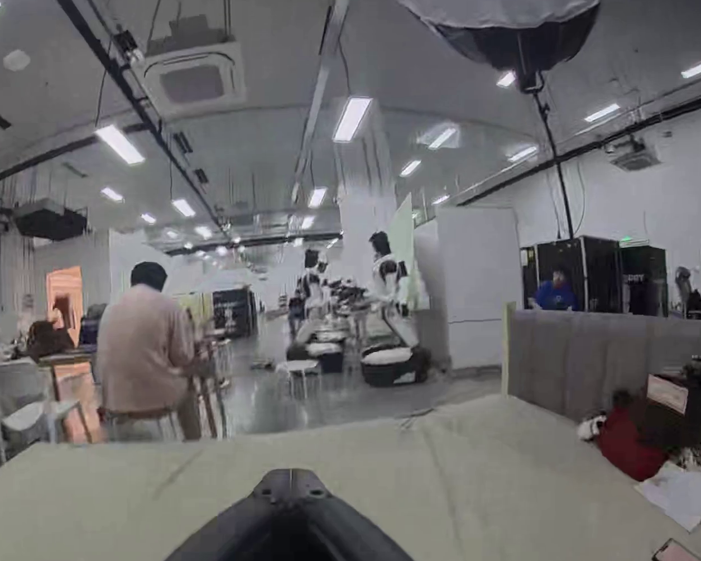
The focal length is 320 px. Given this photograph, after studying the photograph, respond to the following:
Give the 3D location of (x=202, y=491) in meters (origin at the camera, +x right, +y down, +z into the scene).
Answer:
(-0.344, 0.505, 0.588)

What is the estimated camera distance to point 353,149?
626.1 centimetres

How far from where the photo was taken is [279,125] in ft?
21.086

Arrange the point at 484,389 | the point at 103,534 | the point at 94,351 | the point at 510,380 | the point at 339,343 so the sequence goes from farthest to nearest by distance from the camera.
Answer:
the point at 339,343, the point at 484,389, the point at 94,351, the point at 510,380, the point at 103,534

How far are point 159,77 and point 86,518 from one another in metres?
3.418

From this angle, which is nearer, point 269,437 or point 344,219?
point 269,437

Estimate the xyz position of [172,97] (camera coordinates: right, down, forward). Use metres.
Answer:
(-1.729, -2.039, 2.697)

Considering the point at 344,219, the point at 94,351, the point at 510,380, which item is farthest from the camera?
the point at 344,219

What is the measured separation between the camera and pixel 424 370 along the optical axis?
119.94 inches

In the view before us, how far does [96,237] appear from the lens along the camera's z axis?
5.245 metres

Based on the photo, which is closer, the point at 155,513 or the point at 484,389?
the point at 155,513

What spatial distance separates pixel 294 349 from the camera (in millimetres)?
3755

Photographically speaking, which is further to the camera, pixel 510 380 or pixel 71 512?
pixel 510 380

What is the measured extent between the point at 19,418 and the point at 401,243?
13.725 feet

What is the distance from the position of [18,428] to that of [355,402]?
98.96 inches

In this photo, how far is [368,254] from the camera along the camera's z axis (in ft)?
20.392

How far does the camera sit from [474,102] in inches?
245.67

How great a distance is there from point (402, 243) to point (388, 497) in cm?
372.6

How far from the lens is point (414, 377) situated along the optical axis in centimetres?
302.4

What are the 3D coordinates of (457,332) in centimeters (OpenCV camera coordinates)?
(114.2, 51.0, 325.1)

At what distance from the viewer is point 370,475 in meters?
0.687

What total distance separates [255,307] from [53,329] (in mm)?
6145

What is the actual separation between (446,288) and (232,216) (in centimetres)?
663.5
